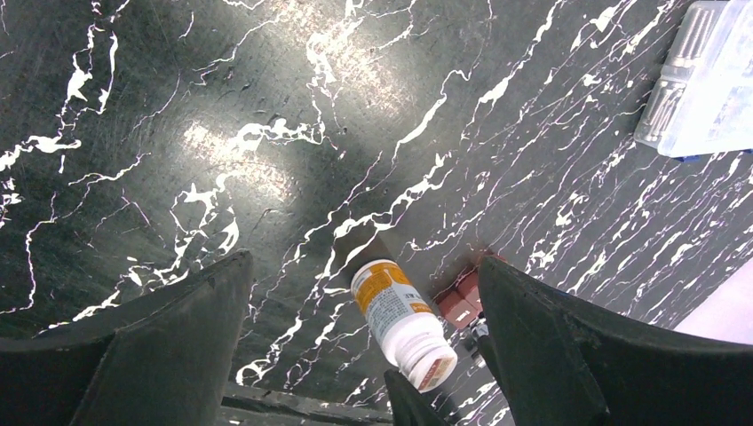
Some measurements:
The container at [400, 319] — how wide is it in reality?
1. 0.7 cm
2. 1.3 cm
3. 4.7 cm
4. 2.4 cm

3

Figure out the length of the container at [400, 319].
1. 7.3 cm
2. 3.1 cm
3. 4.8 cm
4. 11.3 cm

4

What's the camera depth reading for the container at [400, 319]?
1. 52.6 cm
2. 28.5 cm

2

